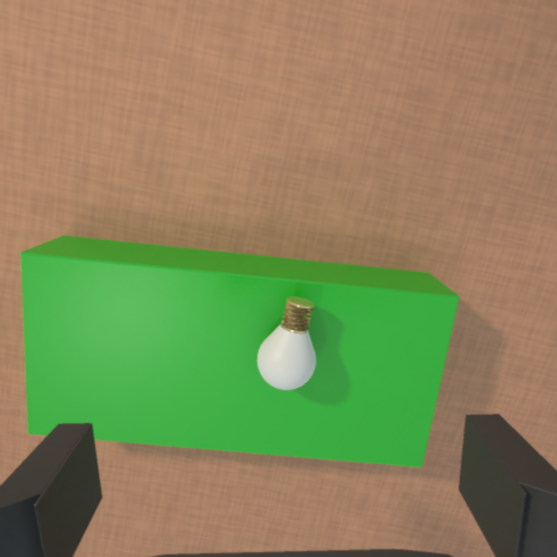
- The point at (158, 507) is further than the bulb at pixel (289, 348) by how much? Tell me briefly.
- My estimate is 9.8 cm.
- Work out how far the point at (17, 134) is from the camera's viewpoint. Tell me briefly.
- The depth is 22.8 cm.
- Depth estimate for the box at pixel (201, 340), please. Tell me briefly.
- The box at pixel (201, 340) sits about 21.0 cm away.
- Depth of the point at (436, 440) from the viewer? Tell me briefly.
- I'd say 27.6 cm.
